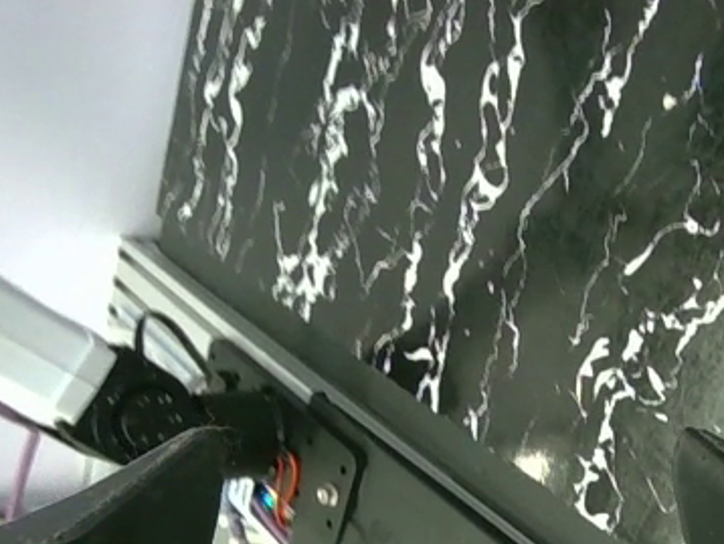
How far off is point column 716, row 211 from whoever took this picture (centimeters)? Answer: About 32.8 cm.
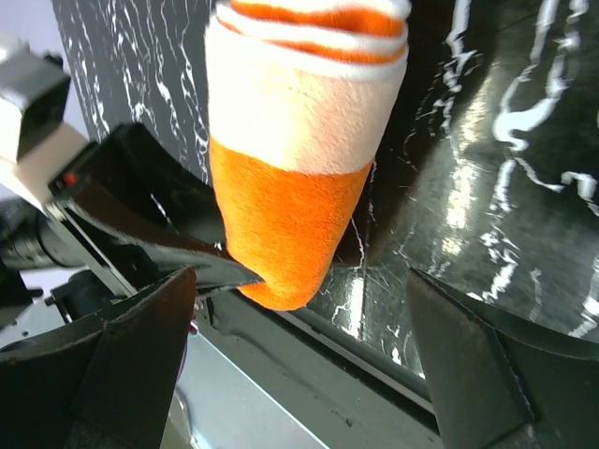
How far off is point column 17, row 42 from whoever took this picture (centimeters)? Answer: About 17.7 cm.
